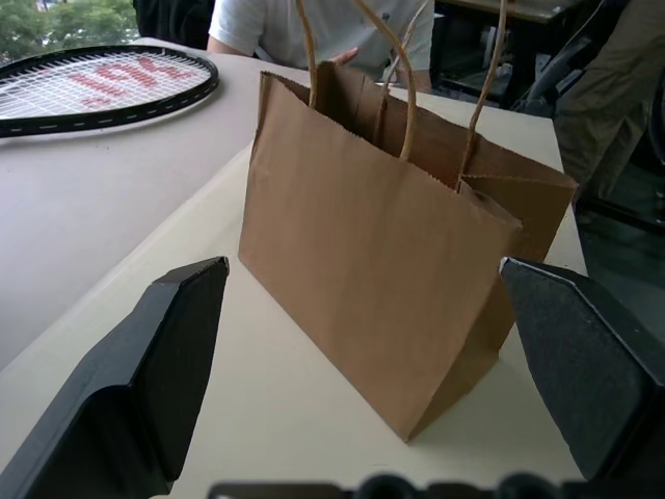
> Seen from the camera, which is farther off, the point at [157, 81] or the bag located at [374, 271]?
the point at [157, 81]
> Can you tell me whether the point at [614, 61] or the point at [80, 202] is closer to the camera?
the point at [80, 202]
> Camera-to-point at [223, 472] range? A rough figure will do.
22 cm
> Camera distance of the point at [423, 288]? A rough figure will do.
20 cm
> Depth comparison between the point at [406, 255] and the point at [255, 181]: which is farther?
the point at [255, 181]
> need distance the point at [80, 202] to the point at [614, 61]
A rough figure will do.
137 cm
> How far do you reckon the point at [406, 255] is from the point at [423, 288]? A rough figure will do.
2 cm
